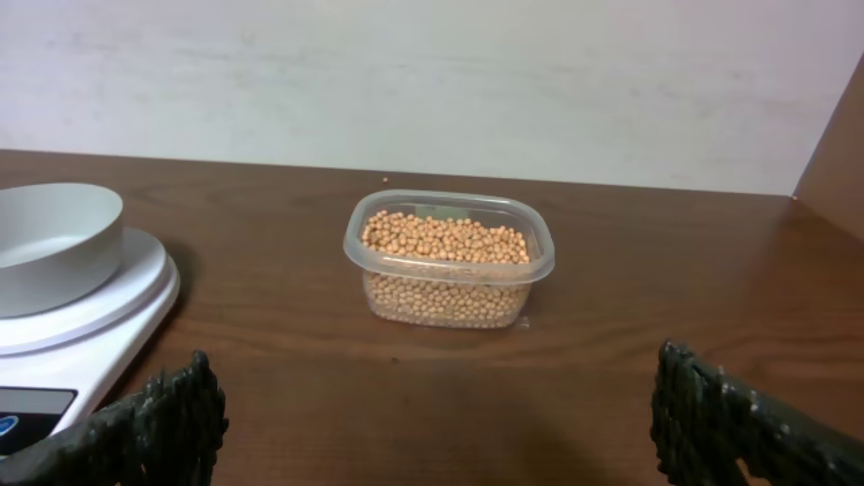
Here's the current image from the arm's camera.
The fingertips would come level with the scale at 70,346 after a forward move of 15 centimeters.
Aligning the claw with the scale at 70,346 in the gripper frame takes 23 centimeters to the left and 11 centimeters down.
